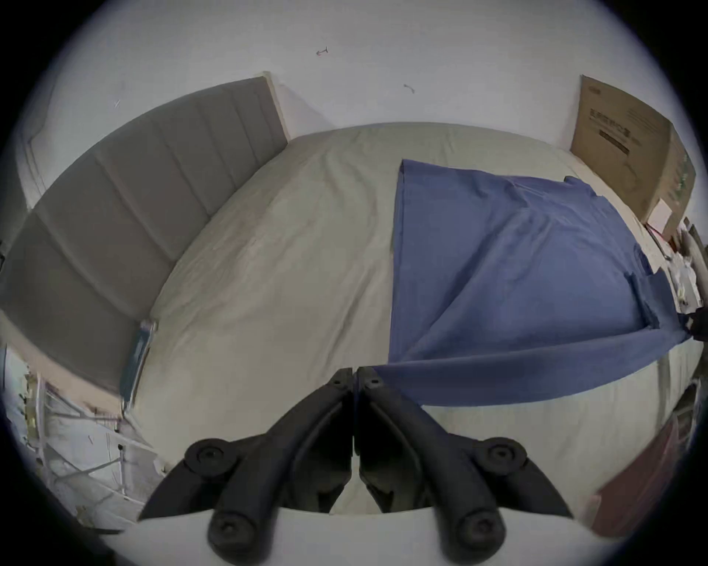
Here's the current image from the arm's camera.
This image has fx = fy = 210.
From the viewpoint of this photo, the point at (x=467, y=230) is 26.7 centimeters away.
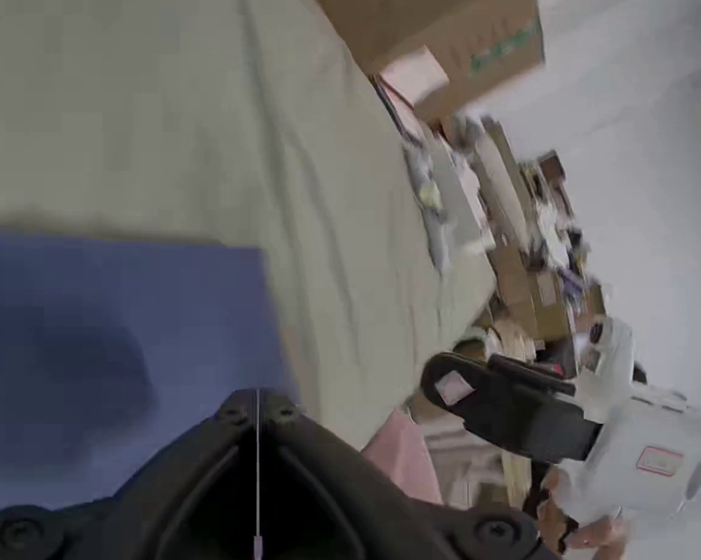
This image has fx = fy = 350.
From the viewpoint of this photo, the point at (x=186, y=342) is 18.8 centimeters away.
